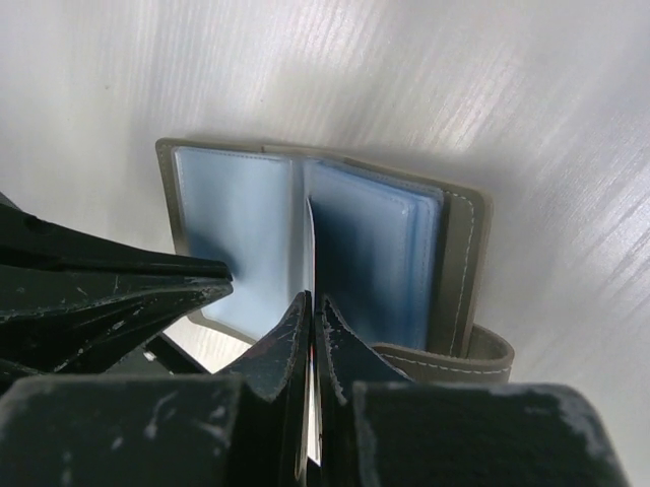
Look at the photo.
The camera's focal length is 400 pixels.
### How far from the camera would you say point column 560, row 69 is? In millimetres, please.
Approximately 113 millimetres

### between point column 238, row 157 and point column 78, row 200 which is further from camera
Point column 78, row 200

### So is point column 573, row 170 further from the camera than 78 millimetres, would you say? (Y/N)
Y

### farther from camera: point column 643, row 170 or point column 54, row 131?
Point column 54, row 131

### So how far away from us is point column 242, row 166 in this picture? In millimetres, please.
Approximately 168 millimetres

